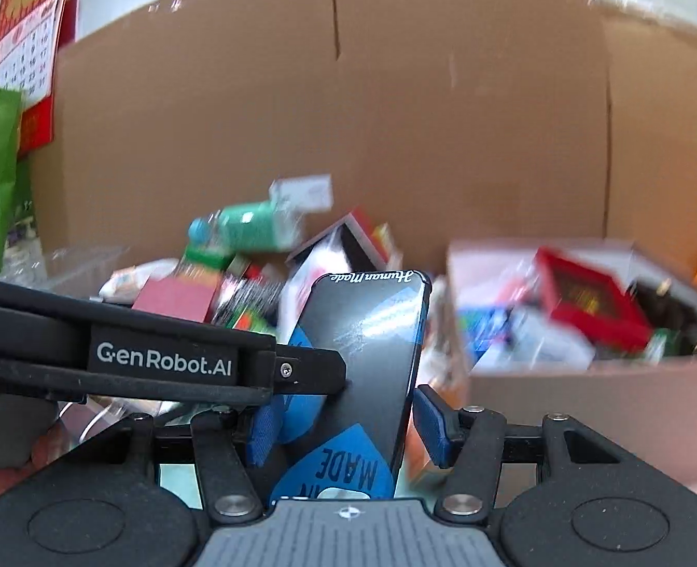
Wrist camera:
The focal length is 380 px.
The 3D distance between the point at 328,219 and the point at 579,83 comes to 0.37m.
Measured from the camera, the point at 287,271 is 0.49m away.
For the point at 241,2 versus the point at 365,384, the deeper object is the point at 241,2.
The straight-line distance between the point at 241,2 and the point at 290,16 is 0.08m.
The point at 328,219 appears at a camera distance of 0.49m.
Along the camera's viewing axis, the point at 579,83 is 0.37m out.
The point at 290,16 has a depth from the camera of 0.40m.
